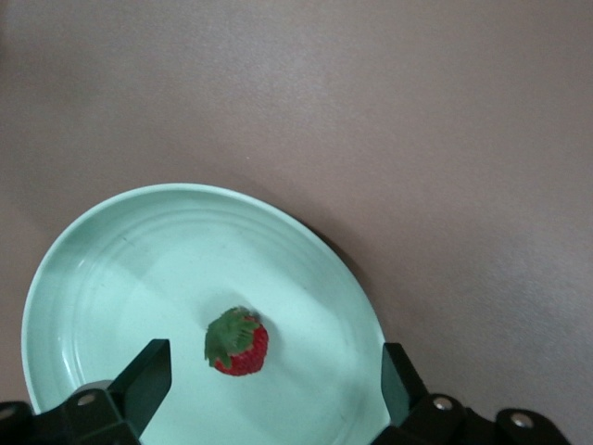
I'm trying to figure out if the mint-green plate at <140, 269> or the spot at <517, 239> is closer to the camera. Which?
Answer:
The spot at <517, 239>
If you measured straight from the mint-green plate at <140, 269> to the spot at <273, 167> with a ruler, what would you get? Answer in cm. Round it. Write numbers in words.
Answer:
Ten centimetres
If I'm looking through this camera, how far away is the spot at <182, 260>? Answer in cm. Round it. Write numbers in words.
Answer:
Twenty centimetres
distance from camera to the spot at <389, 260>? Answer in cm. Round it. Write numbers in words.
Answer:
Eighteen centimetres
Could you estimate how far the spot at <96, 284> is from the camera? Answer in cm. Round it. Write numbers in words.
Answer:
Twenty centimetres
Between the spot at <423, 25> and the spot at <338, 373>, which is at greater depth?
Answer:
The spot at <338, 373>
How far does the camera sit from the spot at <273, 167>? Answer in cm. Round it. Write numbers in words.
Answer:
Nineteen centimetres
